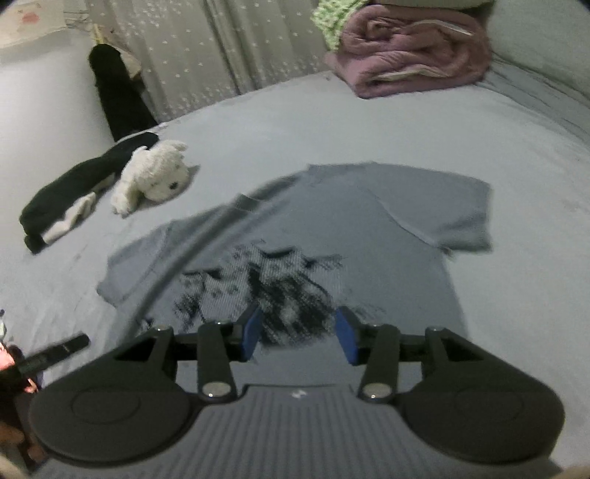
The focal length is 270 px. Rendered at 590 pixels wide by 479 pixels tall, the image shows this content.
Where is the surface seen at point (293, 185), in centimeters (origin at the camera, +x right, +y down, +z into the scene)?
(-0.7, -9.2, 43.5)

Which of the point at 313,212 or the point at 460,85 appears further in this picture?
the point at 460,85

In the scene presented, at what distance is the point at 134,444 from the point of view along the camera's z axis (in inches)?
1.30

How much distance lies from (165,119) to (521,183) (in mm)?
2545

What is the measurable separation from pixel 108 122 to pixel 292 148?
7.148ft

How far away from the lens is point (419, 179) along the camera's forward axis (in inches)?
14.22

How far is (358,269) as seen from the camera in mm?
281

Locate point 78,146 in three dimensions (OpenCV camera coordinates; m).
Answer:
(-1.650, -0.726, 1.450)

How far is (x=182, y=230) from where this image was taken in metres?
0.403

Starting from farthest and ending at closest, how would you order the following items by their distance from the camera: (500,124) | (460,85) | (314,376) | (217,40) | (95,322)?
(217,40) → (460,85) → (500,124) → (95,322) → (314,376)

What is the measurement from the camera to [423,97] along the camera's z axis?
61.5cm

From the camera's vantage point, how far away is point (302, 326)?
9.80 inches

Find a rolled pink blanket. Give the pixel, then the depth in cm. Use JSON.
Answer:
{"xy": [412, 51], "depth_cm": 60.8}

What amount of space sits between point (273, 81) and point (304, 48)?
37.9 centimetres

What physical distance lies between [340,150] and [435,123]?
0.226 m

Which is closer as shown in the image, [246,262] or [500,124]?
[246,262]

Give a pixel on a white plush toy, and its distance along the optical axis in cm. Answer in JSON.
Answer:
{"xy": [151, 177], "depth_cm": 51.1}

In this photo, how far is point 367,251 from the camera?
0.970ft

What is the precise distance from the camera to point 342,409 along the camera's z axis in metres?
0.049

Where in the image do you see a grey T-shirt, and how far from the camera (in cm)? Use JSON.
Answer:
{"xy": [332, 220], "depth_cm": 34.9}
